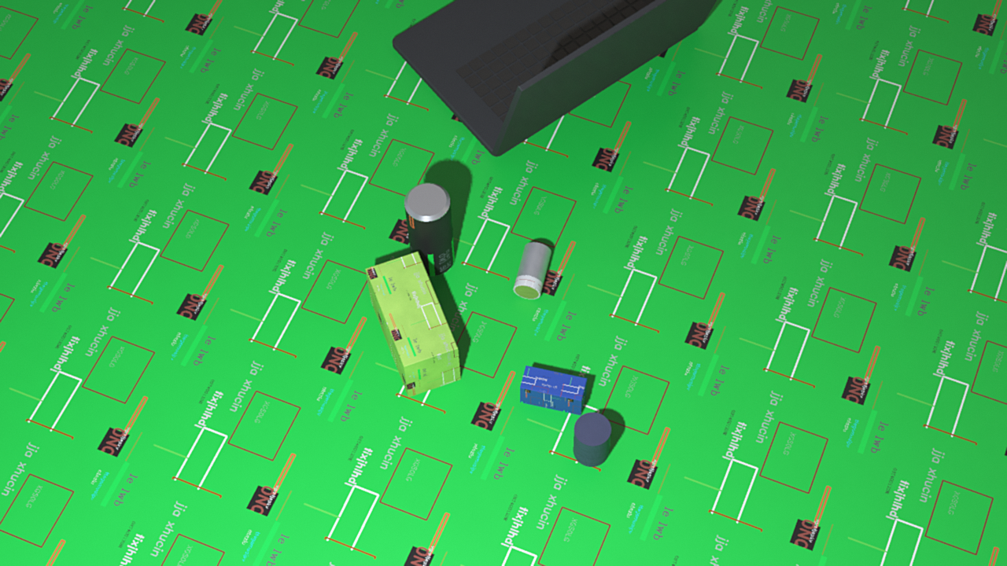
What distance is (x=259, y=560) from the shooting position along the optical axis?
1919mm

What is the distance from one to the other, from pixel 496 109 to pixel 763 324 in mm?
443

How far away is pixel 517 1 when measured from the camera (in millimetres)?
2291

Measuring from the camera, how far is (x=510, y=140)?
2144 mm

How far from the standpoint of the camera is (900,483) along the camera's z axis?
1.95 metres

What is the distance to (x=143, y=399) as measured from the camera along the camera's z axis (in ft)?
6.63

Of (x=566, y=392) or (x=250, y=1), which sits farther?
(x=250, y=1)

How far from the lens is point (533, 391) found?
6.479ft

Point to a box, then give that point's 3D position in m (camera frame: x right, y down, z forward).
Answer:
[553,390], at (0.057, 0.122, 1.973)

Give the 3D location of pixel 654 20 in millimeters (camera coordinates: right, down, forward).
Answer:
(183, -316, 2086)

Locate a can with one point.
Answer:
[430, 226]

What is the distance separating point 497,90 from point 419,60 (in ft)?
0.37

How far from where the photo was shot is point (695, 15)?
7.210 ft

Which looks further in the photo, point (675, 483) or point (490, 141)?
point (490, 141)

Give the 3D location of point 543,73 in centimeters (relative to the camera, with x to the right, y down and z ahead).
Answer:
(4.6, -24.1, 198.5)

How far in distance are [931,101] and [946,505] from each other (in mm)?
558

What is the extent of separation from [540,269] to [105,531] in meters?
0.58

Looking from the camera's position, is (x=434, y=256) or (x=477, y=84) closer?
(x=434, y=256)

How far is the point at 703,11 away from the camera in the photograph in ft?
7.24
